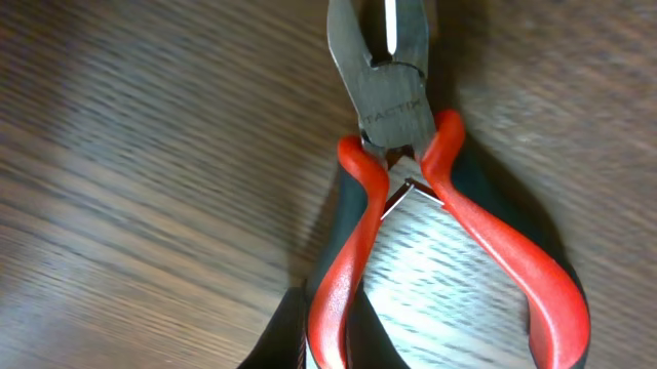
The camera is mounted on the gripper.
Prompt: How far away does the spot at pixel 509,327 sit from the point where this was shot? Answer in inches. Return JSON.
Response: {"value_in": 3.8}

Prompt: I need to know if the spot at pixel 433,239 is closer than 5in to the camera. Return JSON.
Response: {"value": true}

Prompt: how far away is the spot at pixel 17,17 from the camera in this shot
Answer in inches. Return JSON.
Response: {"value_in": 2.7}

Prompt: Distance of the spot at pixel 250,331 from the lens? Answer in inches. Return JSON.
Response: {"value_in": 4.3}

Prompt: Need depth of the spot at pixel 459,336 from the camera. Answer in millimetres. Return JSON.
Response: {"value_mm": 101}

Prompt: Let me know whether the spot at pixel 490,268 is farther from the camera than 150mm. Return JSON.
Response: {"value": false}

